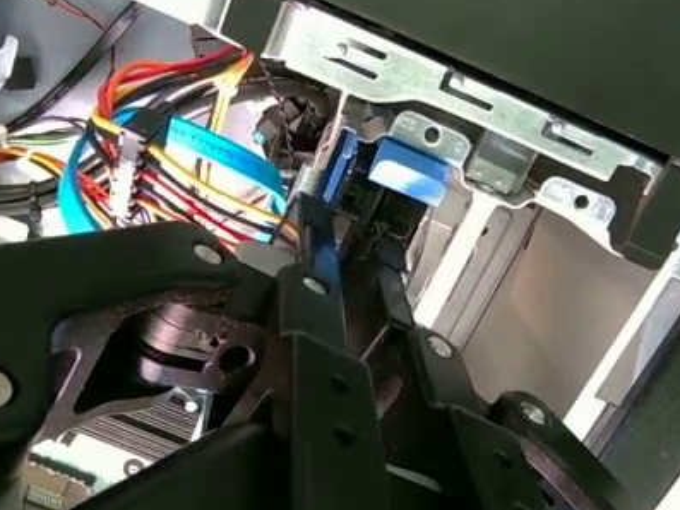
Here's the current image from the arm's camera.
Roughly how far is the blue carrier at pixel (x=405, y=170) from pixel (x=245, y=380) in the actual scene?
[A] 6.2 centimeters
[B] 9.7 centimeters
A
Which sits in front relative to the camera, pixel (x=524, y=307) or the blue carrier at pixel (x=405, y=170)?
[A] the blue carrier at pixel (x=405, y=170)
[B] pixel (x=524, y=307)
A
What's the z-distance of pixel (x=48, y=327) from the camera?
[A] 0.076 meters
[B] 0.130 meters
A
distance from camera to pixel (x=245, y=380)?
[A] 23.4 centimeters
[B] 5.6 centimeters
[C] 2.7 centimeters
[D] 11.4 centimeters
D
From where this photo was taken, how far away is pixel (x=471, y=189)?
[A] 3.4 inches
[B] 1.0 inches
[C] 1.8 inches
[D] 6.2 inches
D
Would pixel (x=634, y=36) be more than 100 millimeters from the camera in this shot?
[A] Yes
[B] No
A
